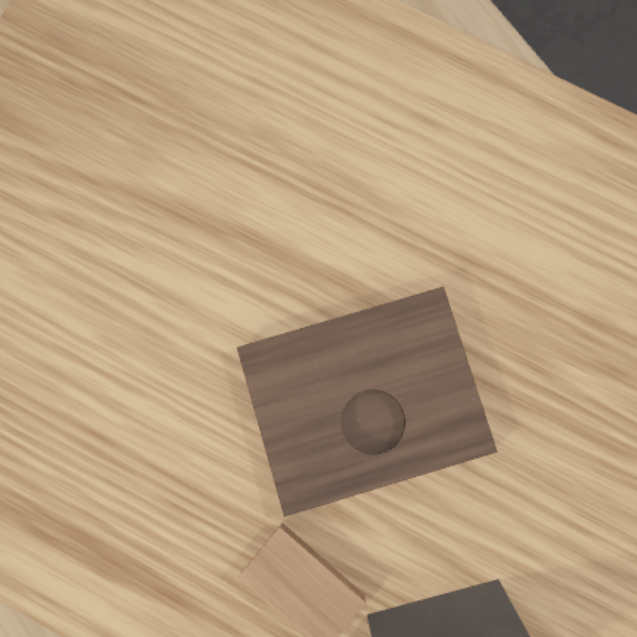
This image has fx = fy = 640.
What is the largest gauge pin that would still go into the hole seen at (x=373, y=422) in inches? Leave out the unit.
1.2
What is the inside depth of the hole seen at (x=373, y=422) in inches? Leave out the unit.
0.3
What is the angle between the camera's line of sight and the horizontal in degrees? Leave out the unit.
80
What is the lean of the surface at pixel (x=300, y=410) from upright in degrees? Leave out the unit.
90
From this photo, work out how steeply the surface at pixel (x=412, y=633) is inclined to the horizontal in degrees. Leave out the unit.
66
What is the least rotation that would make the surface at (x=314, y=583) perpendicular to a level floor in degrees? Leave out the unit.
90
